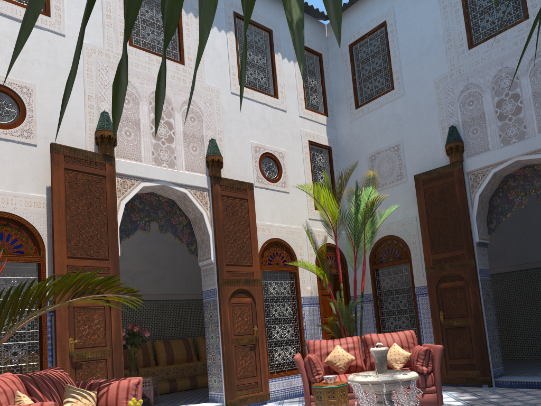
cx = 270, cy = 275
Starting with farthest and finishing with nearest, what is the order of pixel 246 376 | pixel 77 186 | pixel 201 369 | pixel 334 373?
pixel 201 369
pixel 246 376
pixel 334 373
pixel 77 186

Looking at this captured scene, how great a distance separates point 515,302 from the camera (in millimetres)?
6980

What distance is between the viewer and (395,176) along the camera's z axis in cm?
594

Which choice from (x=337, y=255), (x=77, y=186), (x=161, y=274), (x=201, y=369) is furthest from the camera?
(x=161, y=274)

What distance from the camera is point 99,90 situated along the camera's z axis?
4.39 meters

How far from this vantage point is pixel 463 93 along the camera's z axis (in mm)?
5277

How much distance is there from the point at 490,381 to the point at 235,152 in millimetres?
3781

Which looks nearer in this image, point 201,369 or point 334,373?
point 334,373

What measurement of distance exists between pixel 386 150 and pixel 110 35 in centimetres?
351

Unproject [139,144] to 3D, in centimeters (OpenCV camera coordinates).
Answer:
(-130, -131, 459)

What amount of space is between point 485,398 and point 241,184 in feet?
11.1

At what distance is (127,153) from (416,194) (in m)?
3.34

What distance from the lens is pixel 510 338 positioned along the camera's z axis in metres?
7.03

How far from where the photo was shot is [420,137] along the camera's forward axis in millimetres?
5686

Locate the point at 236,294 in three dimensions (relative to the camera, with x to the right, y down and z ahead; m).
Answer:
(-0.37, 0.20, 5.04)

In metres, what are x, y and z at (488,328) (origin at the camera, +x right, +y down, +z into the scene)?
(2.39, 0.57, 5.05)

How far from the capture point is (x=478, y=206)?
517 cm

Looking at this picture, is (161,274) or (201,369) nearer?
(201,369)

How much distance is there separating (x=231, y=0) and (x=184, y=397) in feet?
16.1

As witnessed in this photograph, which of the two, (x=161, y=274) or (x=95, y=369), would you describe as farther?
(x=161, y=274)

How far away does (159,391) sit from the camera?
19.9ft

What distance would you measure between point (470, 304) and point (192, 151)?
137 inches

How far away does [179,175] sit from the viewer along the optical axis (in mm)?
4828
